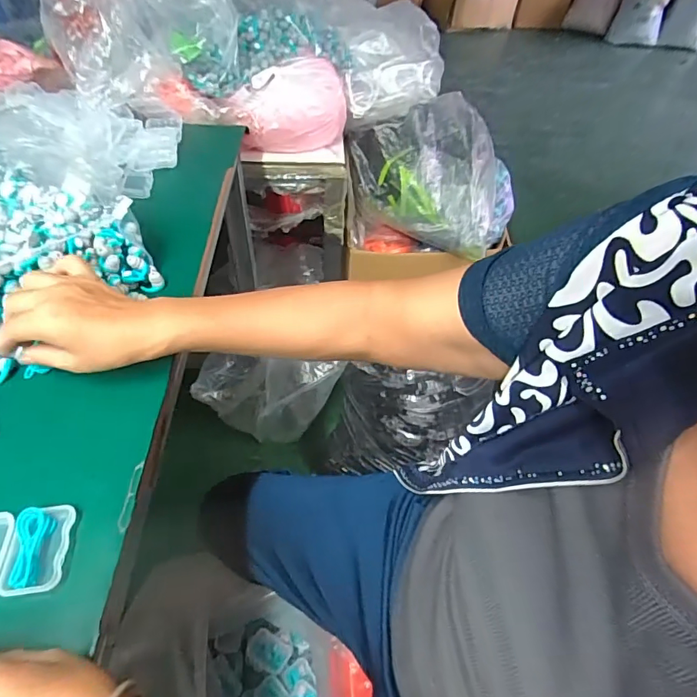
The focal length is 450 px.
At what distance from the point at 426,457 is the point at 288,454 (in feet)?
1.220

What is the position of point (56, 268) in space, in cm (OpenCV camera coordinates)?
(-25.2, -6.9, 38.7)

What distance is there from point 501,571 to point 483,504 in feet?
0.139

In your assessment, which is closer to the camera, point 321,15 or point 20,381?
point 20,381

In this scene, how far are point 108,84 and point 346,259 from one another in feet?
1.741

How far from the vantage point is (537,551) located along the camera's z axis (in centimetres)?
26.7

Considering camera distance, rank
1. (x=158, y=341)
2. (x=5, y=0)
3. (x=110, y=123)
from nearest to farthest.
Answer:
(x=158, y=341), (x=110, y=123), (x=5, y=0)

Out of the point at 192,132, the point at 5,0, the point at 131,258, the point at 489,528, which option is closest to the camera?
the point at 489,528

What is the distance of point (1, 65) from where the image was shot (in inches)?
28.55

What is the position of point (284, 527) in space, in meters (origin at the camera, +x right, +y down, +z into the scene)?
(-0.075, 0.210, 0.526)

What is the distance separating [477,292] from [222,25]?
2.311 feet

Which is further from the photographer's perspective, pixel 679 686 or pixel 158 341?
pixel 158 341

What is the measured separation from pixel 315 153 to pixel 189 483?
760 millimetres

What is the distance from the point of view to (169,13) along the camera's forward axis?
693 mm

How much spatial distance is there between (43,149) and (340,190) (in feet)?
1.643

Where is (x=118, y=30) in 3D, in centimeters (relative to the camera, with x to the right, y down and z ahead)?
(-32.9, -45.4, 63.9)

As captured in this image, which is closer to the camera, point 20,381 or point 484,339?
point 484,339

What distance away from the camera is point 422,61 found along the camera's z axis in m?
0.937

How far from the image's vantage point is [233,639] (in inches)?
24.38

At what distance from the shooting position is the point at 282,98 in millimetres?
766

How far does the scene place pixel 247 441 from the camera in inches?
45.41

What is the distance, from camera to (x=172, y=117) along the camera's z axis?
2.425 ft

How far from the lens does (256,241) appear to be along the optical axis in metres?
1.173
